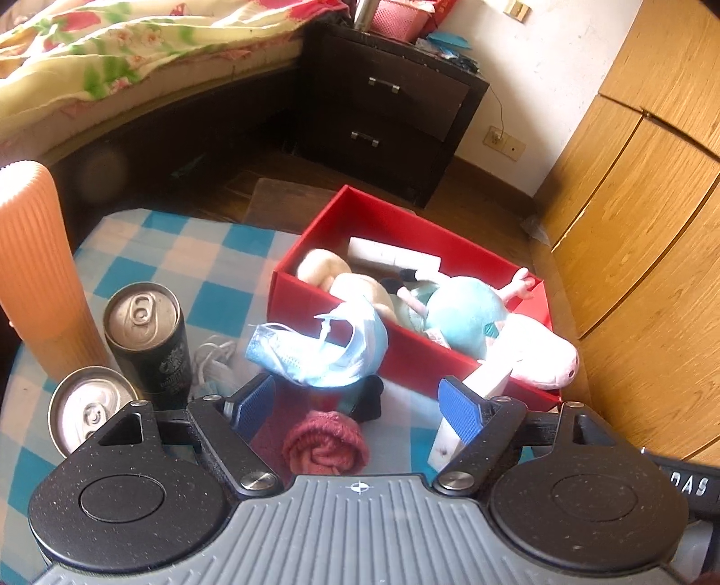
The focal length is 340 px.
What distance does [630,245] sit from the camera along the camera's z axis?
2.015 feet

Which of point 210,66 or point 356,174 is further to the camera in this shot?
point 356,174

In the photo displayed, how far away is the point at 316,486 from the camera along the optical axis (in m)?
0.061

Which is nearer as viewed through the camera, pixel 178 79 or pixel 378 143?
pixel 178 79

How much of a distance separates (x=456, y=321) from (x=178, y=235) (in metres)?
0.314

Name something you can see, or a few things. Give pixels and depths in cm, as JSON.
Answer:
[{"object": "pink knit roll", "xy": [325, 443], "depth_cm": 21.0}]

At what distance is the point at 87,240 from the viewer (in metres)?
0.293

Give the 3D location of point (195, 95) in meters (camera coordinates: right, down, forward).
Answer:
(-0.319, -0.411, 0.508)

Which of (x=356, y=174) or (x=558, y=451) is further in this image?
(x=356, y=174)

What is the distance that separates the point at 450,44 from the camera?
2.792 ft

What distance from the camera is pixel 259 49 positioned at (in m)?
0.597

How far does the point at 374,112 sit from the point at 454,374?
2.910ft

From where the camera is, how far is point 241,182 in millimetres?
894

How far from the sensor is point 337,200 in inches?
14.36

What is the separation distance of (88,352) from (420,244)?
0.363 m

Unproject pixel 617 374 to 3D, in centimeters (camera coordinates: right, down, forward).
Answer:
(54.5, 14.3, 54.7)

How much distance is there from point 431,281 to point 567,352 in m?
0.150

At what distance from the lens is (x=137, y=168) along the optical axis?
0.453m
